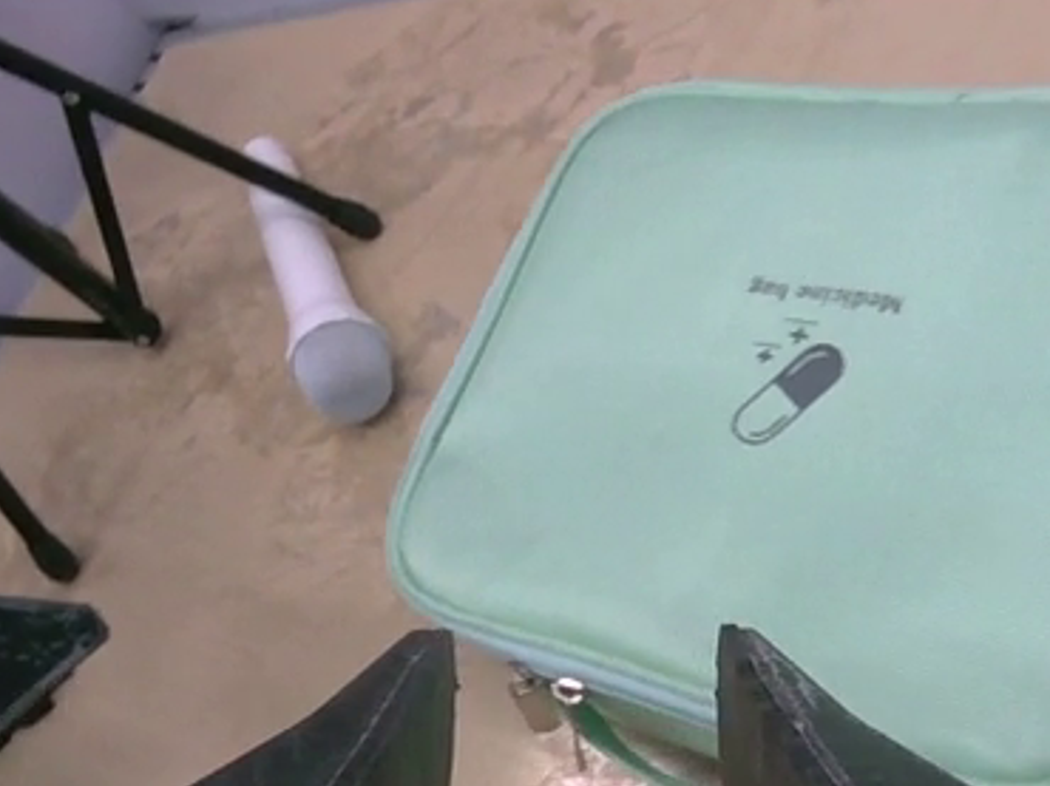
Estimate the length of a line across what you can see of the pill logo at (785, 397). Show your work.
Real span ≈ 4.0 cm
Edges: (740, 439), (838, 350)
Apparent span = sqrt((838 - 740)^2 + (439 - 350)^2) = 132 px
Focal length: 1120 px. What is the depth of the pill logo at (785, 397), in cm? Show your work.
Depth = focal length * real span / apparent span = 1120 * 4.0 / 132 = 33.9 cm
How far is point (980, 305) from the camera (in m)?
0.324
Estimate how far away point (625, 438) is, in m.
0.359
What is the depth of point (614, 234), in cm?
39.8
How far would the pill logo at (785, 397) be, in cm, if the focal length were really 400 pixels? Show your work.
Depth = focal length * real span / apparent span = 400 * 4.0 / 132 = 12.1 cm
